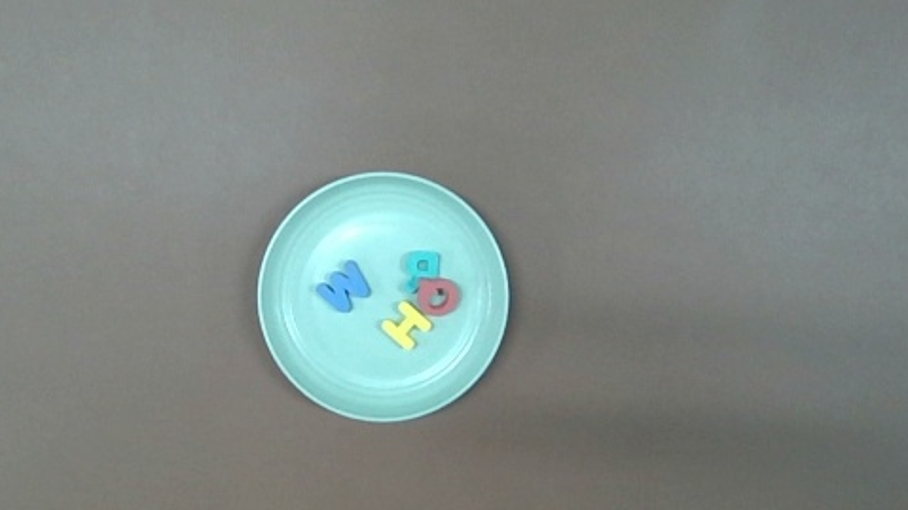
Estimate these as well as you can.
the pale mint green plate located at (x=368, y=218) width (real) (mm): 198
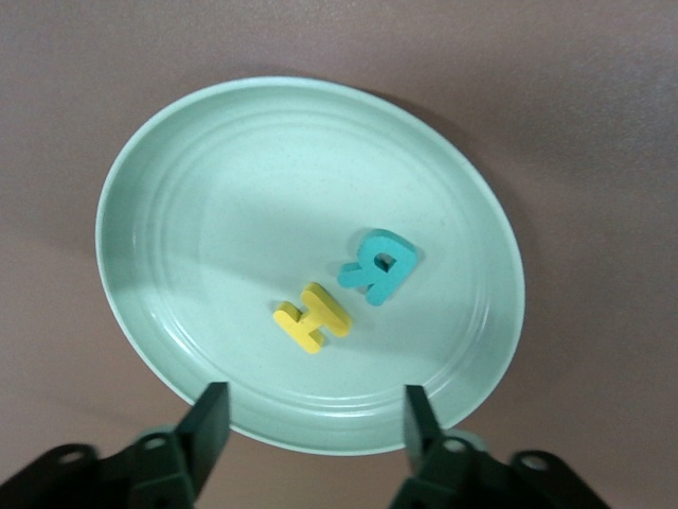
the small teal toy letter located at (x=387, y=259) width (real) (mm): 24
